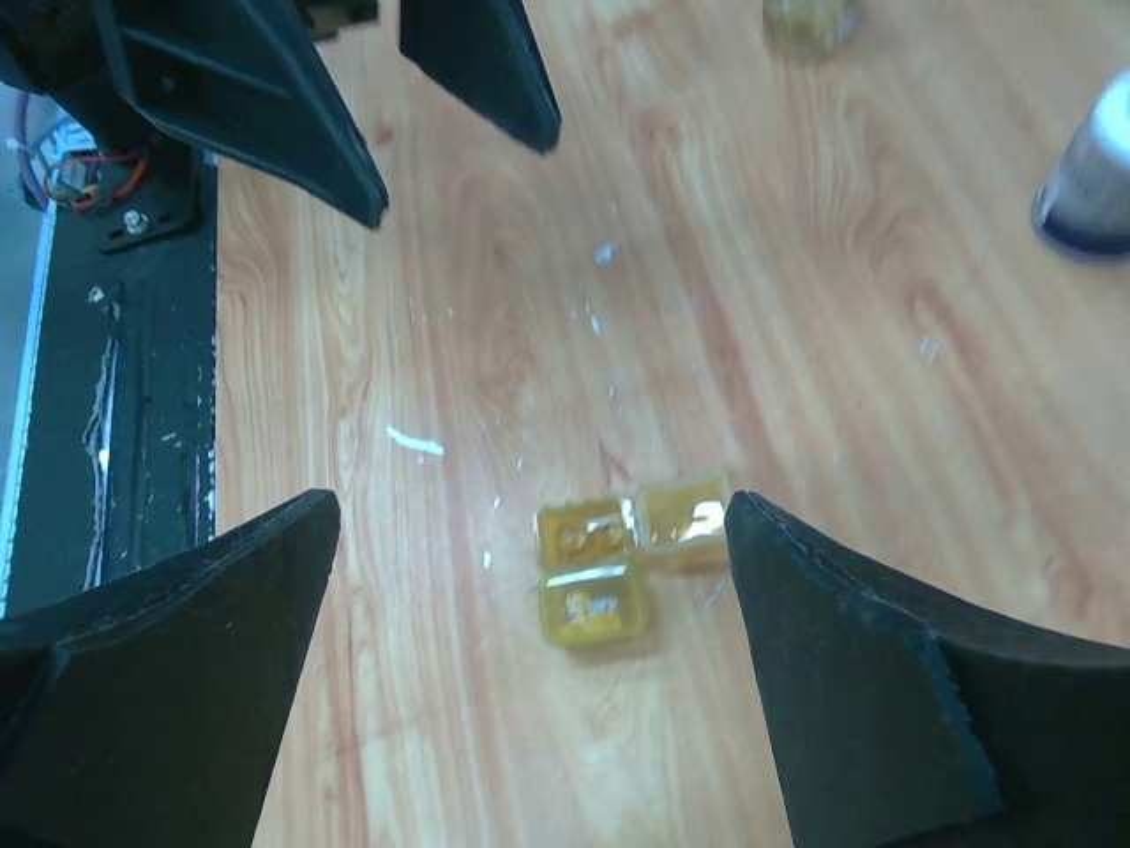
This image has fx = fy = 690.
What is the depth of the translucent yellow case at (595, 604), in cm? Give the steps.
Actual size ≈ 4.2 cm
Opposite edges: (540, 615), (646, 595)
Apparent size = √((646 − 540)² + (615 − 595)²) = 108 px
Depth = focal length × actual size / apparent size = 690 × 4.2 / 108 = 26.8 cm
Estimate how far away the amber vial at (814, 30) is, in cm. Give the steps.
Actual size ≈ 4.8 cm
Opposite edges: (763, 30), (853, 30)
Apparent size = 853 − 763 = 90 px
Depth = focal length × actual size / apparent size = 690 × 4.8 / 90 = 36.8 cm
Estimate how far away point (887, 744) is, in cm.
7.7
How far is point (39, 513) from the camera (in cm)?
36.5
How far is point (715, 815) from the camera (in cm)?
25.4
